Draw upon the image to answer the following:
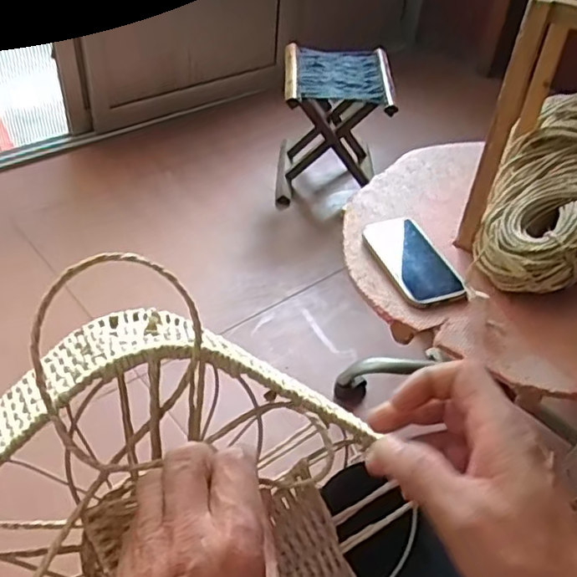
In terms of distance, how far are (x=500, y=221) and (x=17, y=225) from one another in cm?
113.4

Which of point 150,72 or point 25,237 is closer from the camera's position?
point 25,237

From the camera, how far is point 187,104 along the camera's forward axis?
71.34 inches

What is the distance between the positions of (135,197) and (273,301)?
0.527 m

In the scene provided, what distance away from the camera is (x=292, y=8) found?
180.2 cm

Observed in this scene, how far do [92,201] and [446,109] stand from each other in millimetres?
1333

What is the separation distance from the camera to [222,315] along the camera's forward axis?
48.95 inches

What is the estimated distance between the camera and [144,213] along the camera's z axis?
4.999 ft

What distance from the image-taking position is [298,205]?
1537mm

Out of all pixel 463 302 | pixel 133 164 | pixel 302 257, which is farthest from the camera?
pixel 133 164

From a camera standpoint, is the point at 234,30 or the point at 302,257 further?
the point at 234,30

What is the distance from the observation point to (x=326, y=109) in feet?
5.225

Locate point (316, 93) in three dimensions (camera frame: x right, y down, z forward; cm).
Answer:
(6.4, -44.4, 139.0)

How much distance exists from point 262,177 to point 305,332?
52.6 cm

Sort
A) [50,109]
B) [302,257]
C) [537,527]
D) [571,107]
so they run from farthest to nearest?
[50,109]
[302,257]
[571,107]
[537,527]

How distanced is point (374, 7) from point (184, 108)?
2.746 feet

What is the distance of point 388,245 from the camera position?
825mm

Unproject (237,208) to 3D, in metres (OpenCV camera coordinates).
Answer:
(-0.128, -0.198, 1.517)

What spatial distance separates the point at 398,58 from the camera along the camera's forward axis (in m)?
2.211

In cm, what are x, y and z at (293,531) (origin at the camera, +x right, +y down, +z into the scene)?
(0.4, 15.7, 39.5)

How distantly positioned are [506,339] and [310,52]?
1.042 m

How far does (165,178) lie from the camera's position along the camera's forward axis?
1620 millimetres

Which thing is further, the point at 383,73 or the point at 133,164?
the point at 133,164
